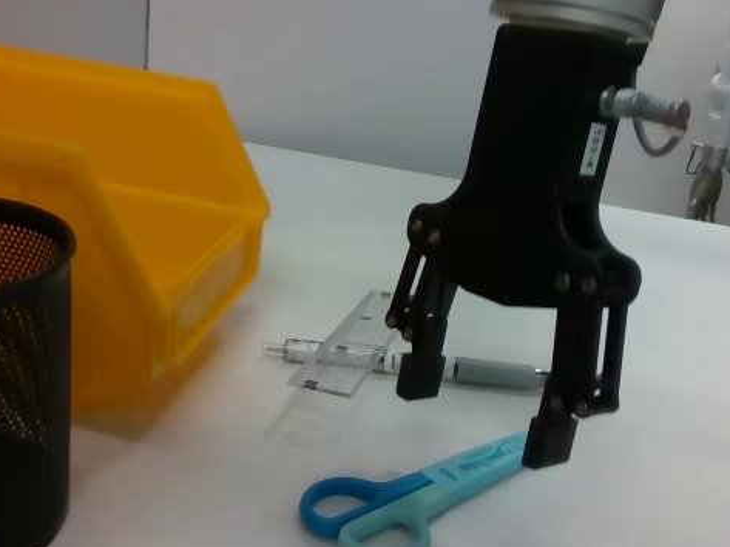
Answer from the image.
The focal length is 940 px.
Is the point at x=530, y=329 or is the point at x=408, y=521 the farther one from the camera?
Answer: point at x=530, y=329
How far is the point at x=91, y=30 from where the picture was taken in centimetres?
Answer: 71
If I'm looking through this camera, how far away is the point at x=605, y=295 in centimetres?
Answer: 31
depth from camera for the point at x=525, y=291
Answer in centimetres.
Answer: 31
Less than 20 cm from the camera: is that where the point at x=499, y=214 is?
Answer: nope
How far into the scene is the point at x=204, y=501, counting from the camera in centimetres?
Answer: 36
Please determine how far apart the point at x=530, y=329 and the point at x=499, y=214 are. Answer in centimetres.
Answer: 24
